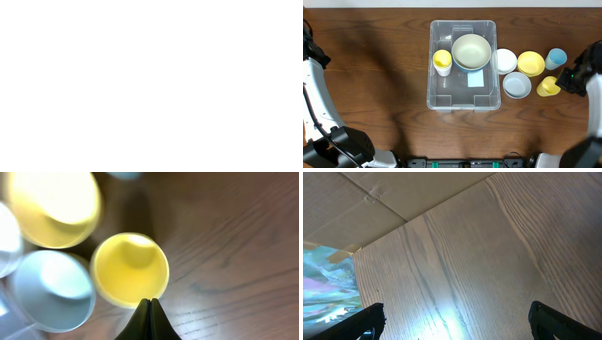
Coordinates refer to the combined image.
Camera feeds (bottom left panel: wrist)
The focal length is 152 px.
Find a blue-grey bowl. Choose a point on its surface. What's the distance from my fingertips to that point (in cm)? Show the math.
Where the fingertips would meet: pixel (147, 310), depth ~ 9.5 cm
Blue-grey bowl: pixel (49, 289), depth ~ 25.6 cm
Forward = object depth - fingertip depth = 25.6 - 9.5 = 16.1 cm
Right of the fingertips ~ -16.8 cm
Down from the fingertips ~ 2.3 cm
Distance = sqrt(forward**2 + right**2 + down**2) = sqrt(16.1**2 + (-16.8)**2 + 2.3**2) = 23.4 cm
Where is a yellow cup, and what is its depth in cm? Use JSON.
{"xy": [128, 267], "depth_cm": 22.9}
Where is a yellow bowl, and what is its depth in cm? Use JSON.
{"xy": [52, 209], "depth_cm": 23.0}
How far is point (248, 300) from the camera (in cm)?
23.1
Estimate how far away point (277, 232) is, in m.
0.208
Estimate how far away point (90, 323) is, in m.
0.265
